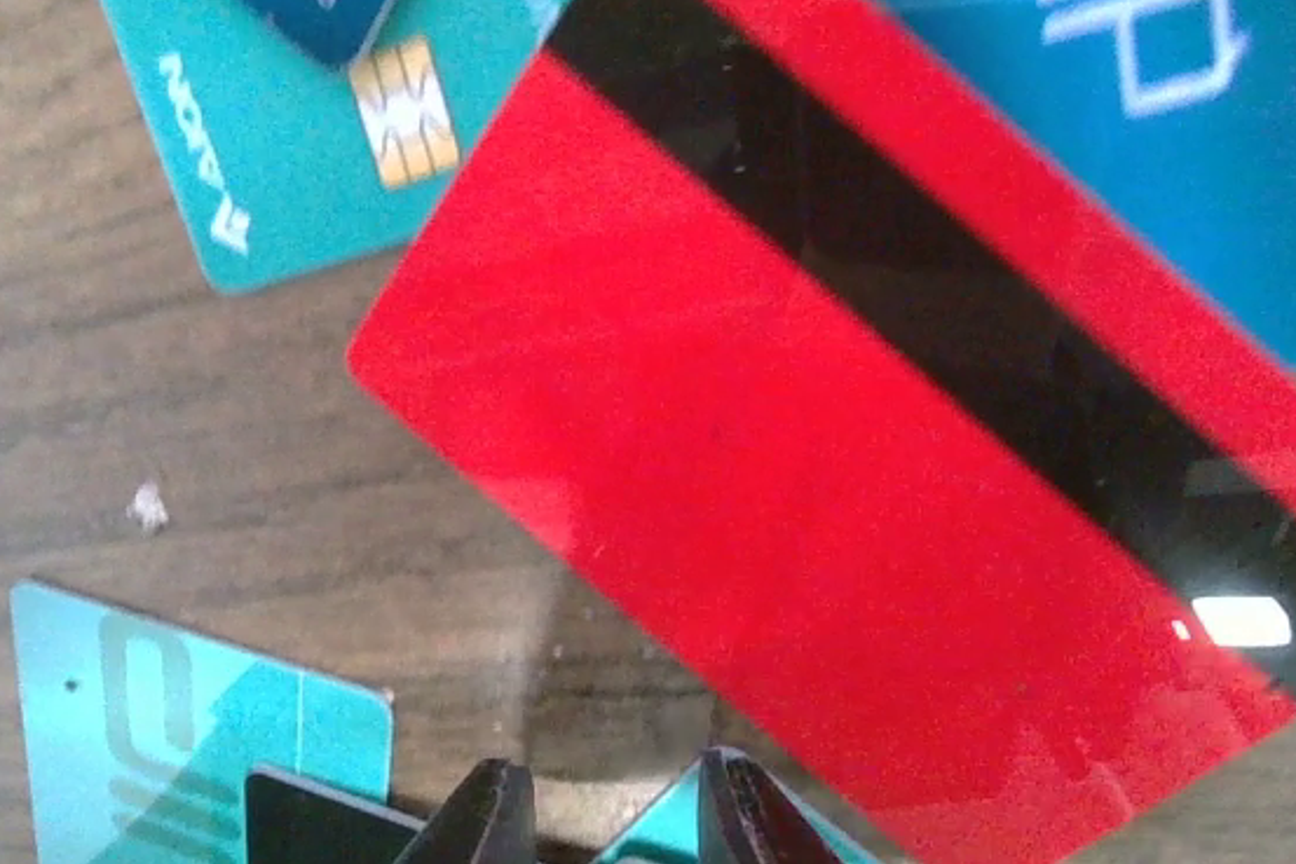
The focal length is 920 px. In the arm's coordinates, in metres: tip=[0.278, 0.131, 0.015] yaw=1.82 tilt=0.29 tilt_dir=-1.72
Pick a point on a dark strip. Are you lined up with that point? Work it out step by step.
Dark strip: at (638, 33)
Where the gripper would land: (628, 783)
Gap right in the image ≈ 0.000 m
Gap up in the image ≈ 0.074 m
Image right, in the arm's axes = (cos(yaw), sin(yaw)) = (cos(1.82), sin(1.82)) = (-0.247, 0.969)
Image up, in the arm's axes = (-sin(yaw), cos(yaw)) = (-0.969, -0.247)
Move = gap right * image right + gap up * image up = 0.000 * (-0.247, 0.969) + 0.074 * (-0.969, -0.247) = (-0.072, -0.018) m
New position = tip + move = (0.278, 0.131) + (-0.072, -0.018) = (0.206, 0.113) m
Length of the move = sqrt((-0.072)^2 + (-0.018)^2) = 0.074 m
Lined up (within 0.02 m)? 0.074 >= 0.02, so no
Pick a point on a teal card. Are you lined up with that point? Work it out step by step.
Teal card: at (148, 717)
Where the gripper would land: (628, 783)
Gap right in the image ≈ -0.064 m
Gap up in the image ≈ -0.002 m
Image right, in the arm's axes = (cos(yaw), sin(yaw)) = (cos(1.82), sin(1.82)) = (-0.247, 0.969)
Image up, in the arm's axes = (-sin(yaw), cos(yaw)) = (-0.969, -0.247)
Move = gap right * image right + gap up * image up = -0.064 * (-0.247, 0.969) + (-0.002) * (-0.969, -0.247) = (0.018, -0.062) m
New position = tip + move = (0.278, 0.131) + (0.018, -0.062) = (0.296, 0.069) m
Length of the move = sqrt(0.018^2 + (-0.062)^2) = 0.065 m
Lined up (within 0.02 m)? 0.065 >= 0.02, so no
